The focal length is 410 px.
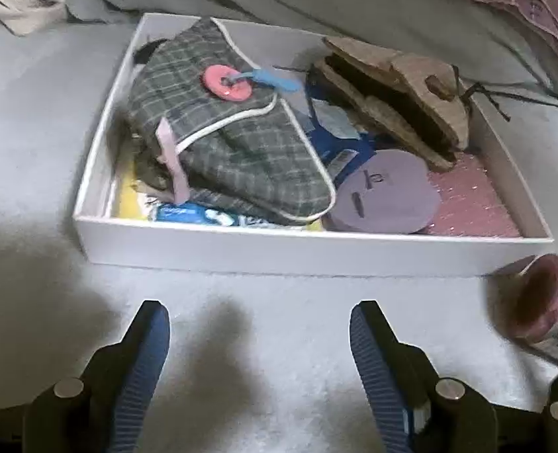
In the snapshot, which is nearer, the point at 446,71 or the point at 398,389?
the point at 398,389

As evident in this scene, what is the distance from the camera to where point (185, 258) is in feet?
0.598

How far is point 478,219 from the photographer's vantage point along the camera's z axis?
23.2cm

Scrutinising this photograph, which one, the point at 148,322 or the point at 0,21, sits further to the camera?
the point at 0,21

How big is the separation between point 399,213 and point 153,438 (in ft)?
0.529

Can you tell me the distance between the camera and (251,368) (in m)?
0.172

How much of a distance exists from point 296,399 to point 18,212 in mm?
170

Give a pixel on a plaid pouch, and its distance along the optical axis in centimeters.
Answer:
(230, 131), 17.8 centimeters

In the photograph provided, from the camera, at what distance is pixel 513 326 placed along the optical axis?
0.212 meters

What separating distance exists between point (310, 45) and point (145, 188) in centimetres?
19.0

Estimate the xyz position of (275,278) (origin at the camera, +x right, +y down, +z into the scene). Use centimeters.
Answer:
(-0.2, 2.6, 20.2)

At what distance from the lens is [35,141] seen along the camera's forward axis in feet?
0.715

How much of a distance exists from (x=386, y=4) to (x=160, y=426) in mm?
370

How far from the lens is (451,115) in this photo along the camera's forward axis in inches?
9.22

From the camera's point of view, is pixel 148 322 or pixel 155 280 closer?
pixel 148 322

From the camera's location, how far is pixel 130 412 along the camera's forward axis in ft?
0.267

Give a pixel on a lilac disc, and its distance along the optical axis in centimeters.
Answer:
[385,191], 21.8 centimeters

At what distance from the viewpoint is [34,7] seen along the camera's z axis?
0.280 meters

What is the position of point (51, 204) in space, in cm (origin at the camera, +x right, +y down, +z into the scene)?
(-12.3, -1.1, 19.5)
